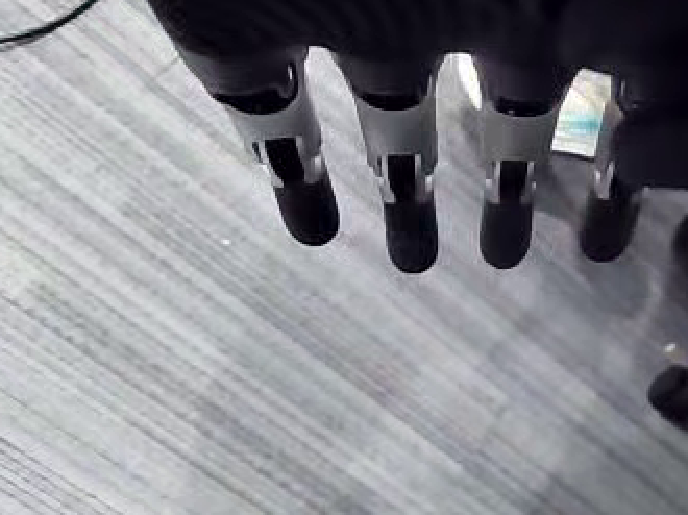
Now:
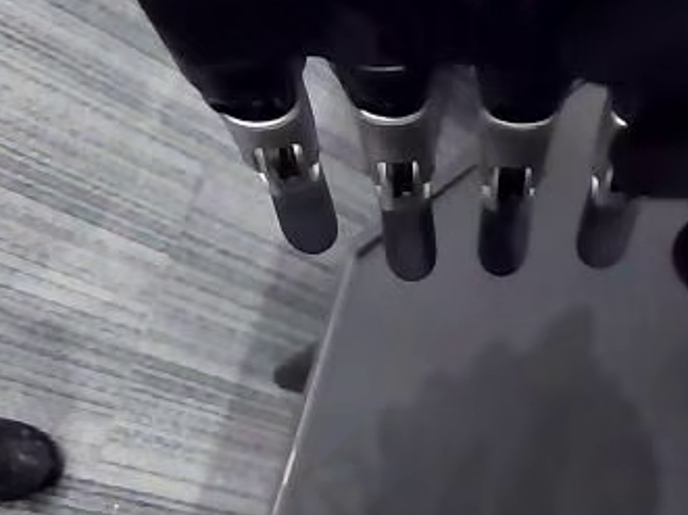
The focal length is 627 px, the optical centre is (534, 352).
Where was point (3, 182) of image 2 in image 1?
[366, 389]
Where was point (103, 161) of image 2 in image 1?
[437, 381]
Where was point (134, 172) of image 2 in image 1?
[456, 392]
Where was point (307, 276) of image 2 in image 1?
[560, 502]
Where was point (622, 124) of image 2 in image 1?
on the gripper
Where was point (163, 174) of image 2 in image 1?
[476, 396]
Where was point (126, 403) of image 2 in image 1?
out of view
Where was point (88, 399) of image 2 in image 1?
out of view
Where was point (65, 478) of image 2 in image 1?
out of view
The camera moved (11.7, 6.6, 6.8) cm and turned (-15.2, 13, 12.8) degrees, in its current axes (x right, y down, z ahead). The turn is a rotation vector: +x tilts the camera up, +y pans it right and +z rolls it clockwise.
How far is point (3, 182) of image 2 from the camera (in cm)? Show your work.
Match in image 1: (366, 389)
Lens distortion: small
Corrected for the turn = (366, 389) rotated by (15.2, -13, -12.8) degrees = (192, 275)
Shift in x = 192 - 3 = 189 px
Pixels from centre = 192 - 534 = -342 px
Depth = (focal length * move right - pixels from centre * move ahead) / shift = (627 * 11.7 - (-342) * 6.8) / 189 = (7335.9 - (-2325.6)) / 189 = 9661.5 / 189 = 51.1 cm
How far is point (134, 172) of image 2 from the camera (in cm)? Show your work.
Match in image 1: (456, 392)
Lens distortion: small
Corrected for the turn = (456, 392) rotated by (15.2, -13, -12.8) degrees = (295, 257)
Shift in x = 295 - 134 = 161 px
Pixels from centre = 295 - 534 = -239 px
Depth = (focal length * move right - pixels from centre * move ahead) / shift = (627 * 11.7 - (-239) * 6.8) / 161 = (7335.9 - (-1625.2)) / 161 = 8961.1 / 161 = 55.7 cm
